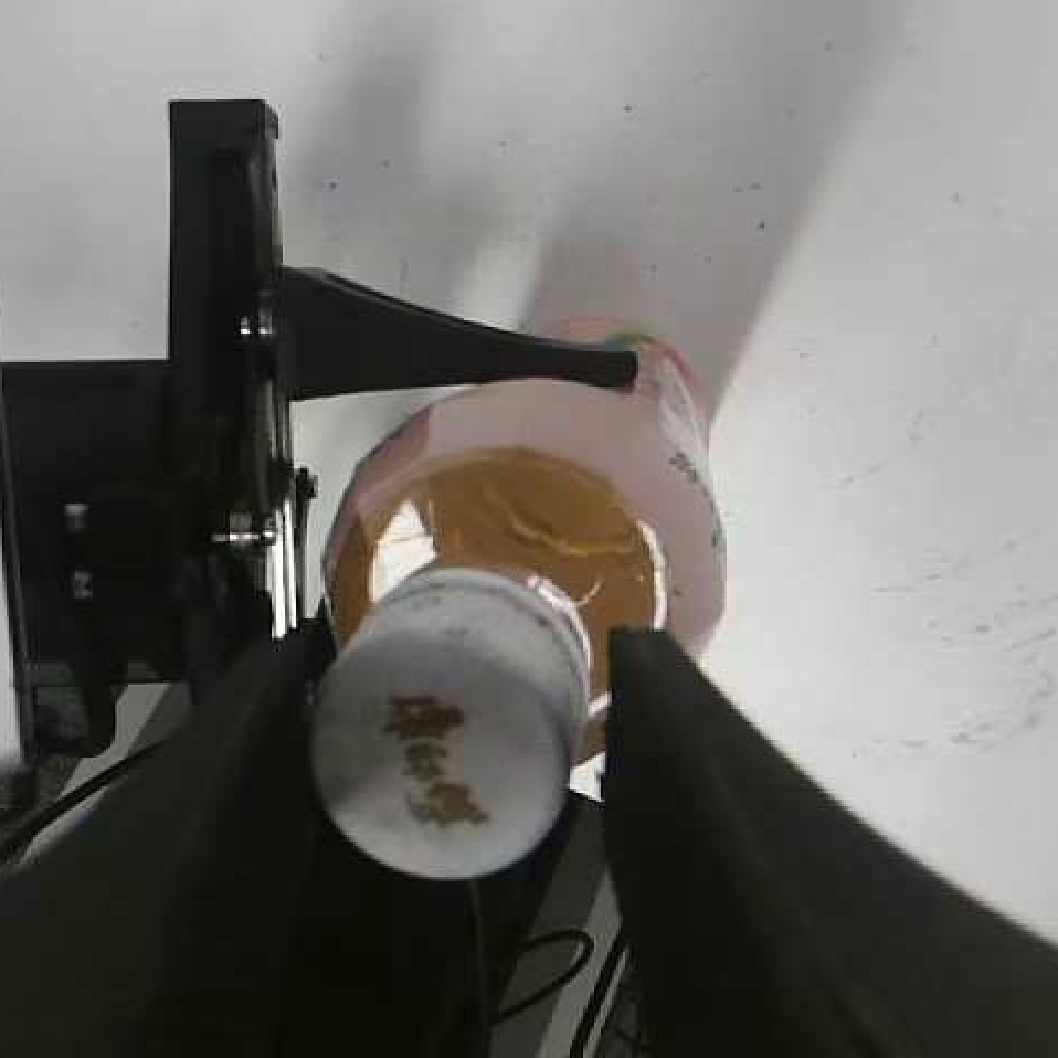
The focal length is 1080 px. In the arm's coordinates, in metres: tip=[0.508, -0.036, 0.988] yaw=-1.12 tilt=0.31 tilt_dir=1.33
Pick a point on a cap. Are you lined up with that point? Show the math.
Cap: pixel (445, 738)
Where the gripper would land: (459, 714)
Offset right in the image ≈ 0.000 m
Offset up in the image ≈ 0.001 m
Image right, in the arm's axes = (cos(yaw), sin(yaw)) = (cos(-1.12), sin(-1.12)) = (0.436, -0.900)
Image up, in the arm's axes = (-sin(yaw), cos(yaw)) = (0.900, 0.436)
Move = offset right × image right + offset up × image up = 0.000 × (0.436, -0.900) + 0.001 × (0.900, 0.436) = (0.001, 0.000) m
Target = tip + move = (0.508, -0.036) + (0.001, 0.000) = (0.509, -0.036) m
Distance to move = √(0.001² + 0.000²) = 0.001 m
Lined up (within 0.02 m)? 0.001 < 0.02, so yes
